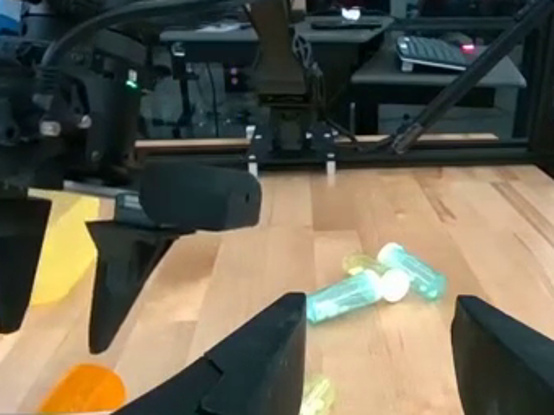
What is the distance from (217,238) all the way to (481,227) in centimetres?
30.5

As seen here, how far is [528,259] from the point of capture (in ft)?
1.692

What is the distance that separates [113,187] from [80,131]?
36 mm

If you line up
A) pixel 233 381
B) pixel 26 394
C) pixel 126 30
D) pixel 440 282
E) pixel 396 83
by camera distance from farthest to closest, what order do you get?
pixel 396 83 → pixel 440 282 → pixel 26 394 → pixel 126 30 → pixel 233 381

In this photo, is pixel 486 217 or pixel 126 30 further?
pixel 486 217

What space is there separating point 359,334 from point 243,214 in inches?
7.57

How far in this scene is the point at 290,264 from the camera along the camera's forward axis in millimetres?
531

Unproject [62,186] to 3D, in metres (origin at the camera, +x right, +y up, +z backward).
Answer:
(-0.094, 0.009, -0.245)

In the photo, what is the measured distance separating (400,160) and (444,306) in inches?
15.49

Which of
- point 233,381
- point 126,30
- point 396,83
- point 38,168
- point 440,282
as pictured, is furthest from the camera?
point 396,83

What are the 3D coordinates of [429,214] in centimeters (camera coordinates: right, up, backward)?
(19.0, -0.8, -63.8)

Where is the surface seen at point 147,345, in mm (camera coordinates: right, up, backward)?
(-99, -108, -418)

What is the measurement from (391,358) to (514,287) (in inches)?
6.42

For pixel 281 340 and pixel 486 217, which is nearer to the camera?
pixel 281 340

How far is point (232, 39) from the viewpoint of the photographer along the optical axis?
1.329m

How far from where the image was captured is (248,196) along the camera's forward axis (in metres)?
0.275

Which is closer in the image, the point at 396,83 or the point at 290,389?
the point at 290,389

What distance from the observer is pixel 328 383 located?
35.6cm

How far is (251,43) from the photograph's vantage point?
1.331 meters

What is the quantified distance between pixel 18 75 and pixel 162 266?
0.331m

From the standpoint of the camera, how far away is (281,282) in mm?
500

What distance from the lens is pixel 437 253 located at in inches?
21.16

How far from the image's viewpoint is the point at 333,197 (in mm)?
698
